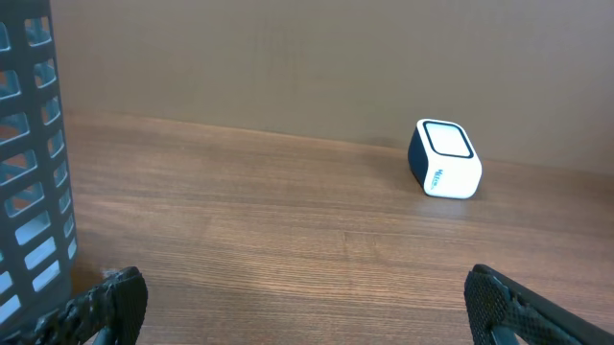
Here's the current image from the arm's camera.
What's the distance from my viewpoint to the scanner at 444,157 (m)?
0.474 metres or so.
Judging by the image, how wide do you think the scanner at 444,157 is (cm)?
The scanner at 444,157: about 11.7 centimetres.
